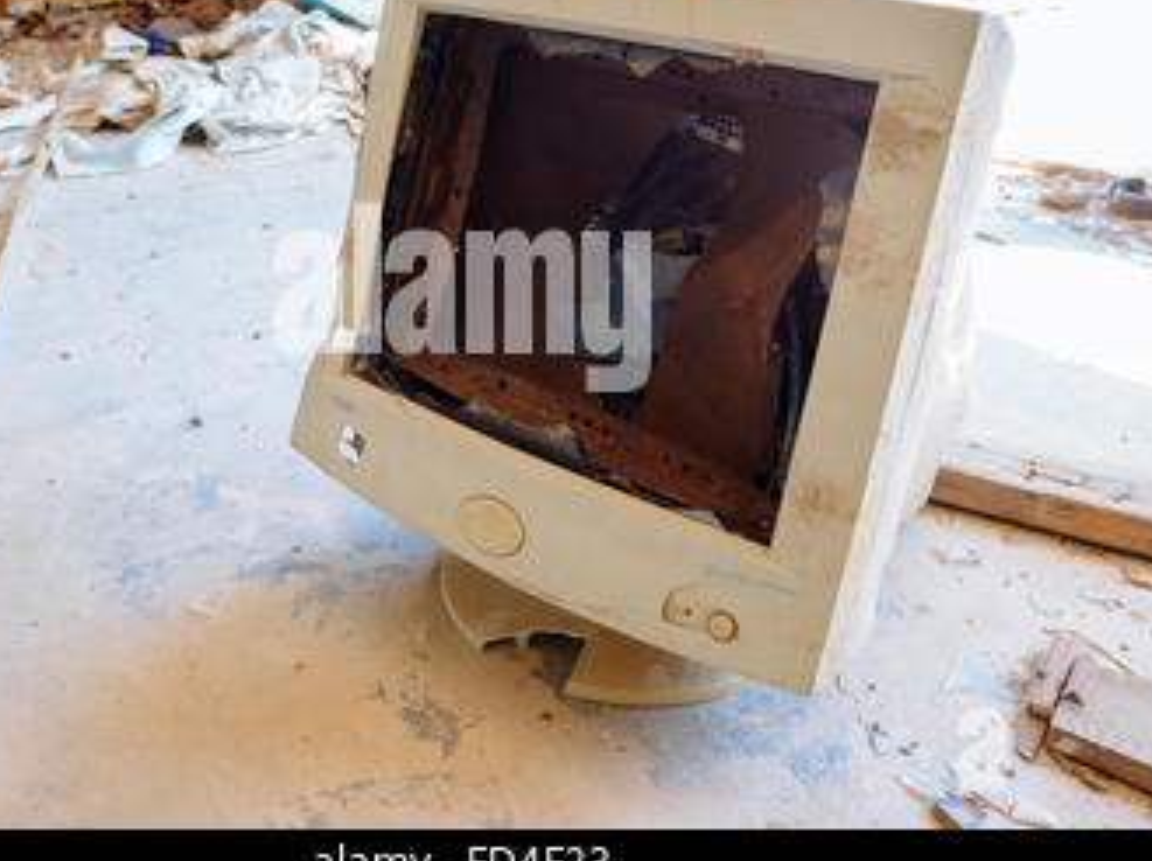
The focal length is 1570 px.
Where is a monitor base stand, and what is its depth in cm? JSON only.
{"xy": [597, 652], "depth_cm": 89.5}
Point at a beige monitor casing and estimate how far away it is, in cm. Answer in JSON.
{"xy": [856, 351], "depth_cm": 74.5}
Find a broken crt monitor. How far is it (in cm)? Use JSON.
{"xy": [660, 288], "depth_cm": 83.5}
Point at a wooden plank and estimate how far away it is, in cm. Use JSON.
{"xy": [19, 222], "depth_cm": 154.1}
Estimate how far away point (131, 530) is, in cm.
103.3
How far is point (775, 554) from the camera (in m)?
0.78
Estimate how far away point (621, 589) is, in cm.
81.5
